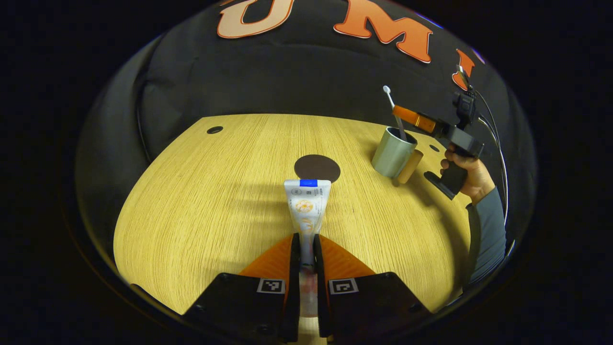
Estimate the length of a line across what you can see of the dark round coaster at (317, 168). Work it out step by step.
Real size ≈ 10.2 cm
Edge pixels: (294, 165), (340, 170)
Apparent size = sqrt((340 - 294)^2 + (170 - 165)^2) = 46 px
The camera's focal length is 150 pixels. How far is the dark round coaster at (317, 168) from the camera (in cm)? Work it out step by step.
Depth = focal length * real size / apparent size = 150 * 10.2 / 46 = 33.3 cm
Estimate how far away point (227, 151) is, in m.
0.358
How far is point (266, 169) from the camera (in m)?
0.313
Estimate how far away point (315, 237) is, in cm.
13.3
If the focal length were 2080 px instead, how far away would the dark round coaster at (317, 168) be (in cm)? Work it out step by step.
Depth = focal length * real size / apparent size = 2080 * 10.2 / 46 = 461.2 cm
